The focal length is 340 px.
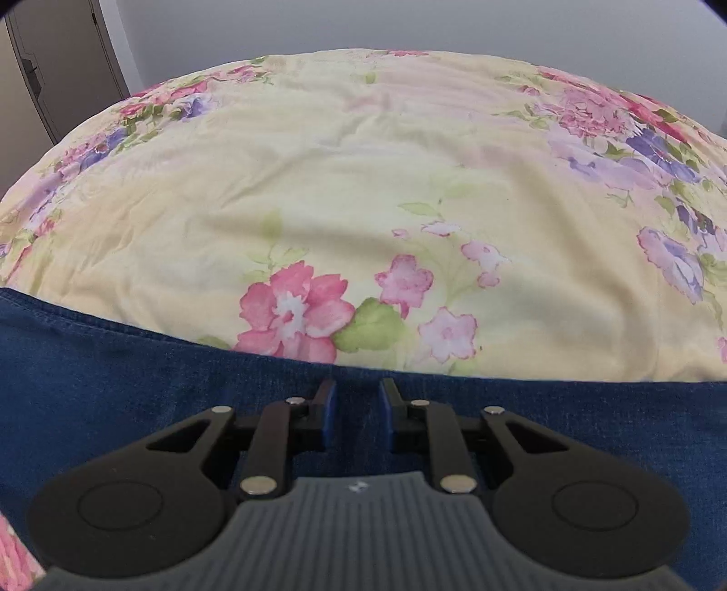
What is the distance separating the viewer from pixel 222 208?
238 mm

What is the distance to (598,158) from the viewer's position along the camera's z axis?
24.1cm

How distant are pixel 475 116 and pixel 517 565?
0.363 m

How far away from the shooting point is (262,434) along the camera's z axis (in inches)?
2.98

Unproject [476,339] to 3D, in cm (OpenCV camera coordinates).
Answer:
(5.9, 1.7, 16.6)

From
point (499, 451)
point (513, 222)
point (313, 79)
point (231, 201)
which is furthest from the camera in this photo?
point (313, 79)

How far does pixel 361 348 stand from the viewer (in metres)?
0.171

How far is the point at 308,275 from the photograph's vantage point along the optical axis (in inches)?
7.71

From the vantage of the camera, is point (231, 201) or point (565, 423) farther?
point (231, 201)

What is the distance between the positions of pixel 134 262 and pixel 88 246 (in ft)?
0.259

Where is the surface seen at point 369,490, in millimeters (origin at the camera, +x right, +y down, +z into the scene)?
(1, 33, 55)

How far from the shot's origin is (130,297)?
0.661 feet

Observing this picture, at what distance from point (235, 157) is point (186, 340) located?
0.634ft

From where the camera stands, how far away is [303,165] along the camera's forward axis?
25.8cm

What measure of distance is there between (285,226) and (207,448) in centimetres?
17.4

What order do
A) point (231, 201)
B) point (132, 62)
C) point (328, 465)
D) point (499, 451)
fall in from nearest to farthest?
point (499, 451) → point (328, 465) → point (231, 201) → point (132, 62)

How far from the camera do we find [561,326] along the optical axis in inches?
6.35

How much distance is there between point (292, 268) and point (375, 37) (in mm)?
1567

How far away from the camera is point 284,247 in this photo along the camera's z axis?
209 millimetres

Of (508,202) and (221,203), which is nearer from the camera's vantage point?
(508,202)

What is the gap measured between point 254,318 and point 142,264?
11.7 centimetres

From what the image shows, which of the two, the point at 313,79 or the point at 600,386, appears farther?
the point at 313,79

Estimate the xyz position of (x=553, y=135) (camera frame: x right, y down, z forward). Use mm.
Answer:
(194, -174, 274)
